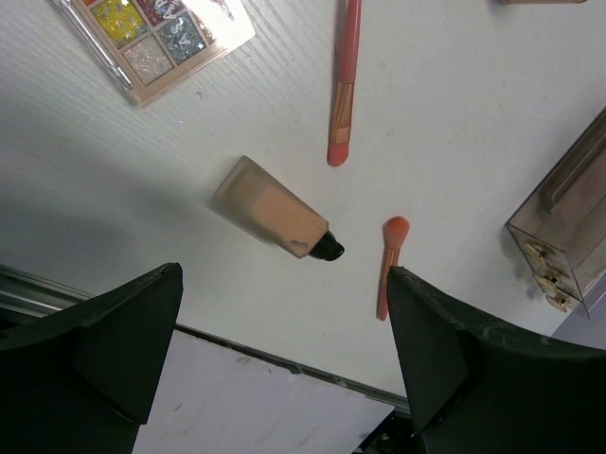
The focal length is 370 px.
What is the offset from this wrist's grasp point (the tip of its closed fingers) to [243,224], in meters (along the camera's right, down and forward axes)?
(-0.025, -0.020, 0.070)

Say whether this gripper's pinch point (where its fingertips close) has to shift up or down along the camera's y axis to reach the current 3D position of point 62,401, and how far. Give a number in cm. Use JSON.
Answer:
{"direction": "down", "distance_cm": 1.9}

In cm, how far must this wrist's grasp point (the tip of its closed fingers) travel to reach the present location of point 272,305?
15.7

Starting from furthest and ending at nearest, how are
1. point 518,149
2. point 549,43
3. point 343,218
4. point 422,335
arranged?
1. point 518,149
2. point 549,43
3. point 343,218
4. point 422,335

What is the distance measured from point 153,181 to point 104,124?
0.127ft

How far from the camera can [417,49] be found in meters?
0.253

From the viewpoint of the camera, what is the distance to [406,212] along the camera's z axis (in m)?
0.326

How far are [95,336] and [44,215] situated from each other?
0.136 m

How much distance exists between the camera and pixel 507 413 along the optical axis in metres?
0.063

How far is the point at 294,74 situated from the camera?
8.65 inches

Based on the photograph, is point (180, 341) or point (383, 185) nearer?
point (180, 341)

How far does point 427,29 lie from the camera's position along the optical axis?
249 mm

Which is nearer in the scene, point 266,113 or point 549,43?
point 266,113

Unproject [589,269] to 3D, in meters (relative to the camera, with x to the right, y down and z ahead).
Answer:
(0.369, 0.048, 0.462)

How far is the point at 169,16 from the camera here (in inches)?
6.84

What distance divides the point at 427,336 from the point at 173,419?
10.66 inches

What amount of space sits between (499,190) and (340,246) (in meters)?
0.213

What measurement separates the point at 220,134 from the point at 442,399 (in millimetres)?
177

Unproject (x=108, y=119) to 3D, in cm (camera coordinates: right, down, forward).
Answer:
(-9.4, -5.6, 18.4)

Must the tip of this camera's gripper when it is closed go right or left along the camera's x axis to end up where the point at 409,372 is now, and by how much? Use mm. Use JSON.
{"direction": "right", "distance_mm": 41}

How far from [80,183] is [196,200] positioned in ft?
0.205

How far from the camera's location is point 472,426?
76 mm

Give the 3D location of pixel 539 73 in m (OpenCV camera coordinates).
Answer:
(0.216, -0.140, 0.326)

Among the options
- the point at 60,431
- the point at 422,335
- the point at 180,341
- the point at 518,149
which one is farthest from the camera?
the point at 518,149

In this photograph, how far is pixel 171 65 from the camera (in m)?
0.187

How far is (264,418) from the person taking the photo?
35.9 centimetres
